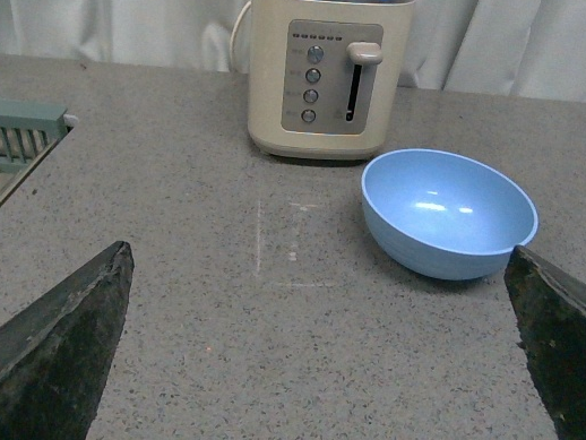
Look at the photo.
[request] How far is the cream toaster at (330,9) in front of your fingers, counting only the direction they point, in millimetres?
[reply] Roughly 341mm
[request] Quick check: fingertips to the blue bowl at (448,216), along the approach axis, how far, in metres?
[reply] Roughly 0.265m
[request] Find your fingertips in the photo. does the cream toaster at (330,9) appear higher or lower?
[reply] Higher
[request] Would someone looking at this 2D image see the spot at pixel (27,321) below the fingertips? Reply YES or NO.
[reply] YES
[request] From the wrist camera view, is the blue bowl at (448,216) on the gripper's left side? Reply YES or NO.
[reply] NO
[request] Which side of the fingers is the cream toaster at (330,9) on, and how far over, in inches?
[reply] 1.6in right
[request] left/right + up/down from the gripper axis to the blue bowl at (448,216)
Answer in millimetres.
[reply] 153mm right; 176mm down
